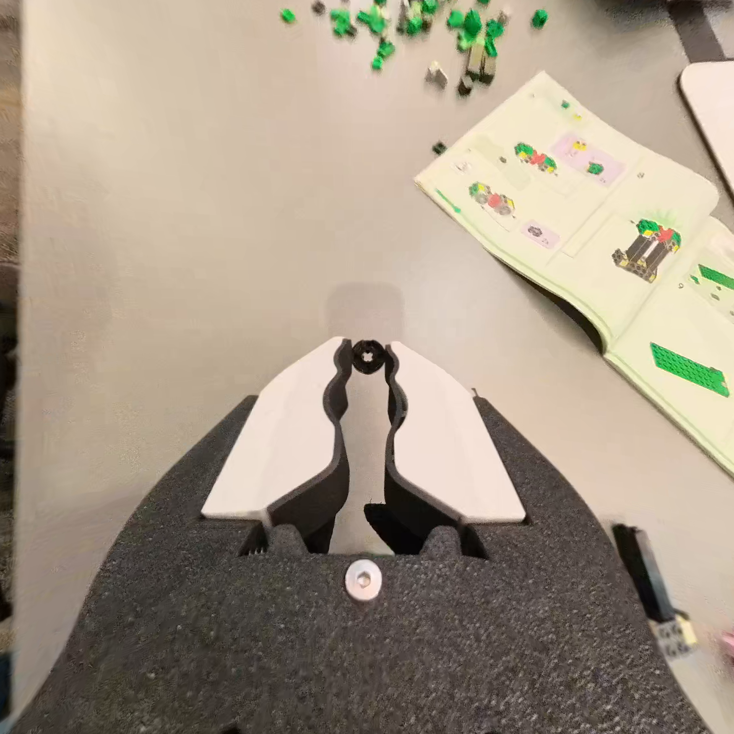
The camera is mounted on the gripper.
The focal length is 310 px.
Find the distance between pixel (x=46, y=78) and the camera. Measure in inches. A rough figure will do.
8 in.
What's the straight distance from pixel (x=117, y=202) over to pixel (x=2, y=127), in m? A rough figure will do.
1.25 m.
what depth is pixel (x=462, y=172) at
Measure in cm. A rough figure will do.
24 cm.
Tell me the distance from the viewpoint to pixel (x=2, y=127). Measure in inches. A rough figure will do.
34 in.
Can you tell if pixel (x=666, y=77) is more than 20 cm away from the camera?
Yes.
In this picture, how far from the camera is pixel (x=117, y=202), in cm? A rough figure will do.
20 cm.
